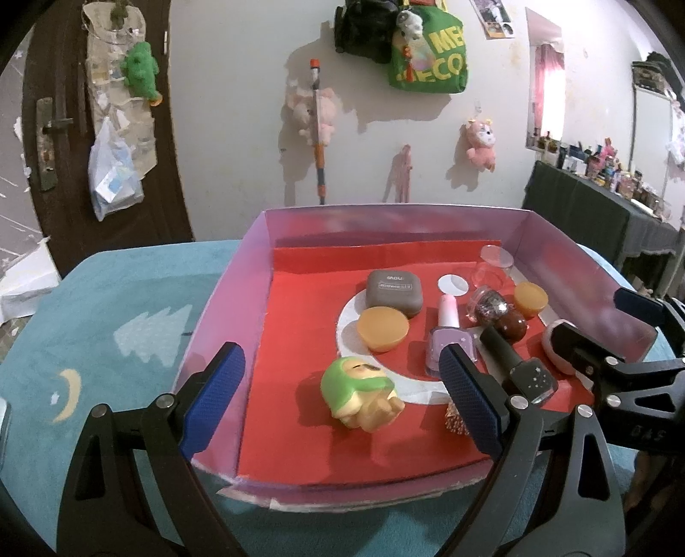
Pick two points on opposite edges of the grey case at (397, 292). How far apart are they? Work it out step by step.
True span ≈ 4.9 cm
Endpoints: (366, 285), (423, 298)
Apparent span = √((423 − 366)² + (298 − 285)²) = 58 px
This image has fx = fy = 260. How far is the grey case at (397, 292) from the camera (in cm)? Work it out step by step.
Distance from the camera = focal length × true span ÷ apparent span = 260 × 4.9 ÷ 58 = 22.0 cm
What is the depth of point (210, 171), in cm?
106.7
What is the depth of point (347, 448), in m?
0.12
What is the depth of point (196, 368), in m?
0.10
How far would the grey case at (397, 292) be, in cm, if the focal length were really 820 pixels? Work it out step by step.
Distance from the camera = focal length × true span ÷ apparent span = 820 × 4.9 ÷ 58 = 69.3 cm
